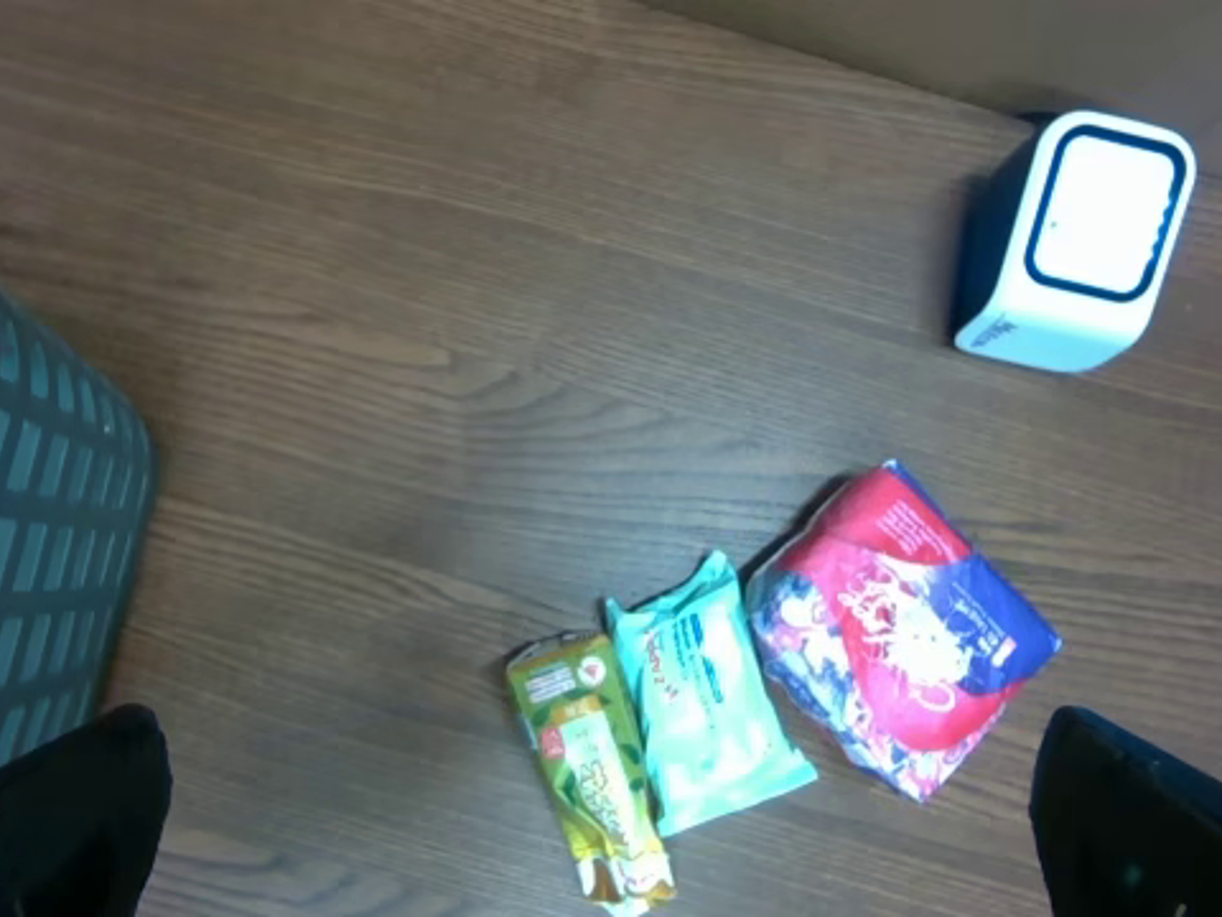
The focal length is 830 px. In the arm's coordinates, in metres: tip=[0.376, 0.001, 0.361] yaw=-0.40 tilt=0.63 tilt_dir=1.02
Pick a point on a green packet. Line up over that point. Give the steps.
Green packet: at (563, 673)
Going straight down, the gripper lands at: (511, 635)
Offset right in the image ≈ 0.026 m
Offset up in the image ≈ -0.017 m
Image right, in the arm's axes = (cos(yaw), sin(yaw)) = (cos(-0.40), sin(-0.40)) = (0.921, -0.389)
Image up, in the arm's axes = (-sin(yaw), cos(yaw)) = (0.389, 0.921)
Move = offset right × image right + offset up × image up = 0.026 × (0.921, -0.389) + (-0.017) × (0.389, 0.921) = (0.017, -0.026) m
New position = tip + move = (0.376, 0.001) + (0.017, -0.026) = (0.393, -0.025) m
Length of the move = √(0.017² + (-0.026)²) = 0.031 m
Lined up already (within 0.02 m)? 0.031 ≥ 0.02, so no
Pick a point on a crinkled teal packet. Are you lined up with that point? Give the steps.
Crinkled teal packet: at (726, 762)
Going straight down, the gripper lands at: (511, 635)
Offset right in the image ≈ 0.113 m
Offset up in the image ≈ -0.064 m
Image right, in the arm's axes = (cos(yaw), sin(yaw)) = (cos(-0.40), sin(-0.40)) = (0.921, -0.389)
Image up, in the arm's axes = (-sin(yaw), cos(yaw)) = (0.389, 0.921)
Move = offset right × image right + offset up × image up = 0.113 × (0.921, -0.389) + (-0.064) × (0.389, 0.921) = (0.079, -0.103) m
New position = tip + move = (0.376, 0.001) + (0.079, -0.103) = (0.455, -0.102) m
Length of the move = √(0.079² + (-0.103)²) = 0.130 m
Lined up (within 0.02 m)? 0.130 ≥ 0.02, so no
